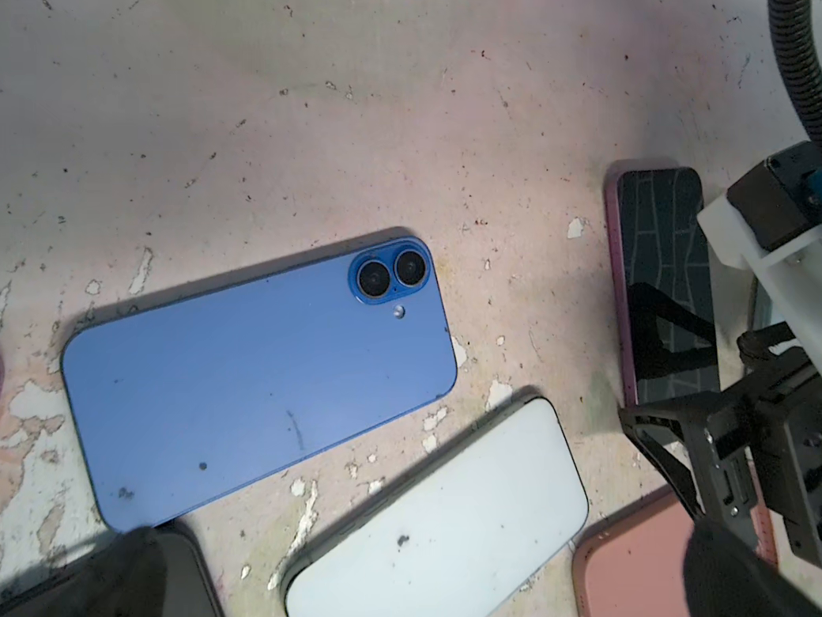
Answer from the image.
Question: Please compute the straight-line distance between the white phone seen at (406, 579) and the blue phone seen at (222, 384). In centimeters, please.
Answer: 11.4 centimeters

